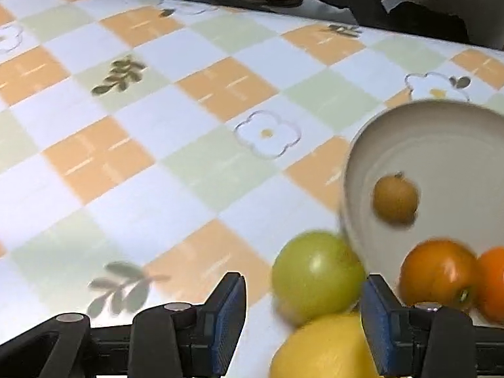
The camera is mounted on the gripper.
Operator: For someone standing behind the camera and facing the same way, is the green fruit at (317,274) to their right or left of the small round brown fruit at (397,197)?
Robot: Left.
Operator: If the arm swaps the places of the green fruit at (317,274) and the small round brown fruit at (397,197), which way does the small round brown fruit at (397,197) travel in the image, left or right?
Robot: Left.
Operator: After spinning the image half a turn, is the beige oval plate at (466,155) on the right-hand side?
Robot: No.
